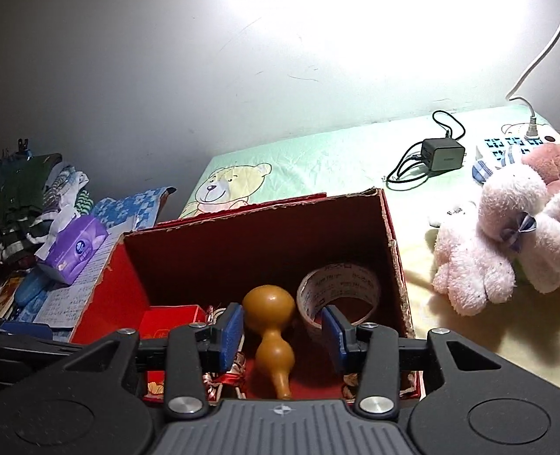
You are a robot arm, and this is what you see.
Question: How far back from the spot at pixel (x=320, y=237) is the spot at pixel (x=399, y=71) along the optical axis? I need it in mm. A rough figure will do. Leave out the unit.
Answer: 252

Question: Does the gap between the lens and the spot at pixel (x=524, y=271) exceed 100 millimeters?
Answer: yes

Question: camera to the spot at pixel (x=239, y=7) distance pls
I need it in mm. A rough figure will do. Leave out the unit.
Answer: 528

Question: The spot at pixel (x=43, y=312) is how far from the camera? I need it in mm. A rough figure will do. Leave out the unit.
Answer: 516

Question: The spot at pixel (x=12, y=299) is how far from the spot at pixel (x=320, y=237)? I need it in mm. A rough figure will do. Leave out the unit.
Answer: 726

